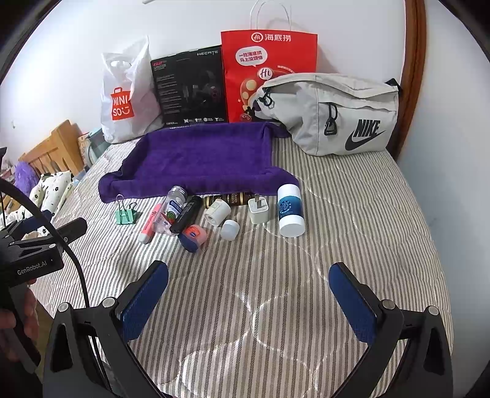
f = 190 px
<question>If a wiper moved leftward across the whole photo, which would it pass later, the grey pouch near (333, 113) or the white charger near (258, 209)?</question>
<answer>the white charger</answer>
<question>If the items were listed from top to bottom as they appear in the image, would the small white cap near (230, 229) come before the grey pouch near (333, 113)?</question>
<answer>no</answer>
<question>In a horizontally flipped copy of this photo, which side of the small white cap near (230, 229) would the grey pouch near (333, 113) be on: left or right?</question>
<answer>left</answer>
